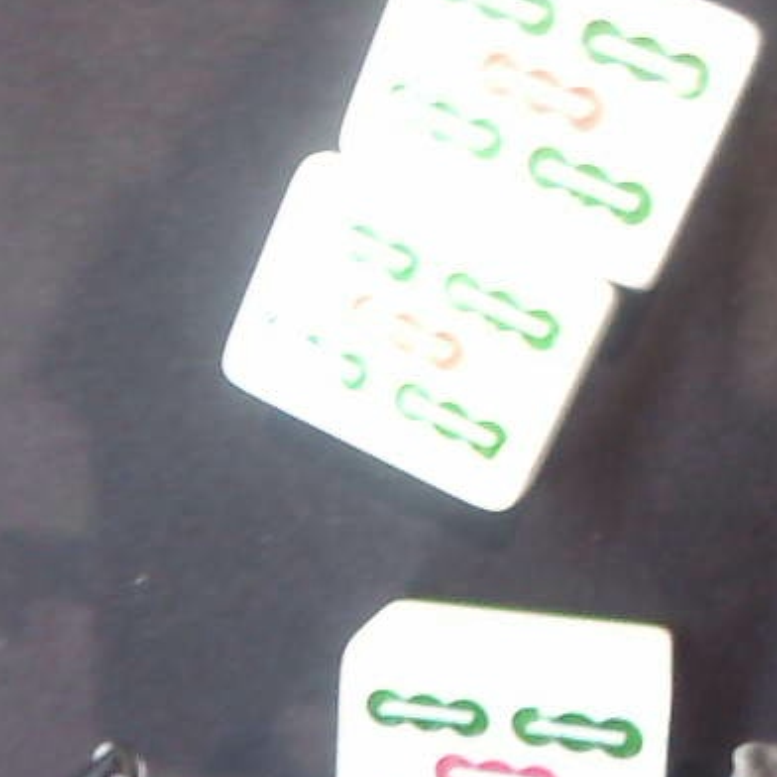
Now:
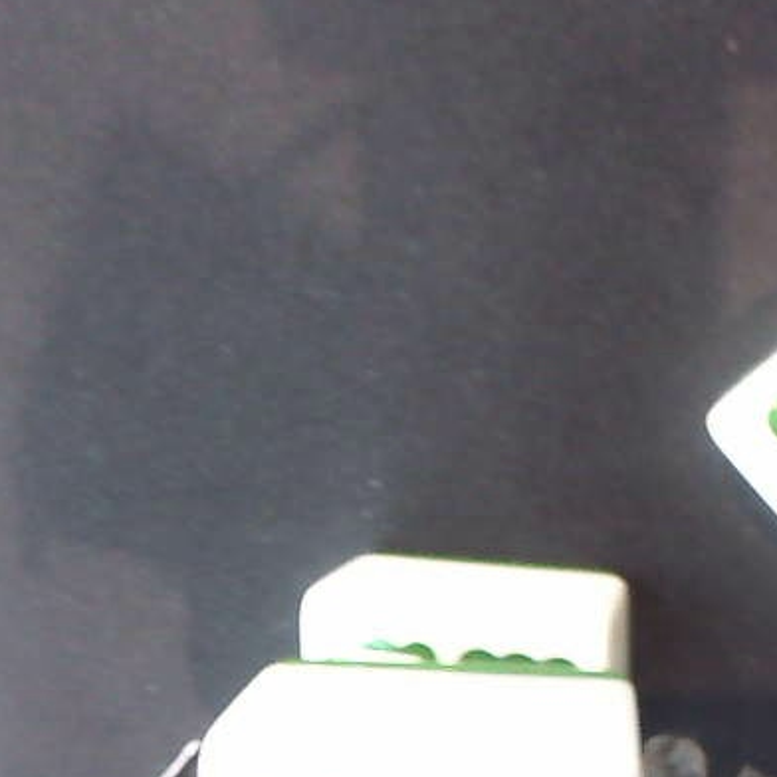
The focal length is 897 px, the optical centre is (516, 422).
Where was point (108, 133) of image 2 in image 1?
out of view
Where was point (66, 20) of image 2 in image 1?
out of view
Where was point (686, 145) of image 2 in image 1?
out of view
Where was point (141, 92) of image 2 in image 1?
out of view
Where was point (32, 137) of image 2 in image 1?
out of view
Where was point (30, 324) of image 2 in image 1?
out of view
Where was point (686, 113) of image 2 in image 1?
out of view
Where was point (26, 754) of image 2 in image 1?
out of view
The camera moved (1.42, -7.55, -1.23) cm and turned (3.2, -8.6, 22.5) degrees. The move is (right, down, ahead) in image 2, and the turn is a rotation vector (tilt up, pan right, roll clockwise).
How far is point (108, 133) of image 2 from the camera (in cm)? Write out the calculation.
In image 1: out of view, so can't triangulate
Estimated depth ≈ 15.1 cm
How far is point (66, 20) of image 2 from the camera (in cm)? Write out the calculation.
In image 1: out of view, so can't triangulate
Estimated depth ≈ 15.0 cm
